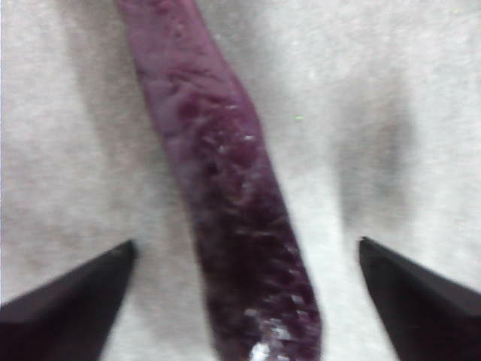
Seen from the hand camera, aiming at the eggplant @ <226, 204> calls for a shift up.
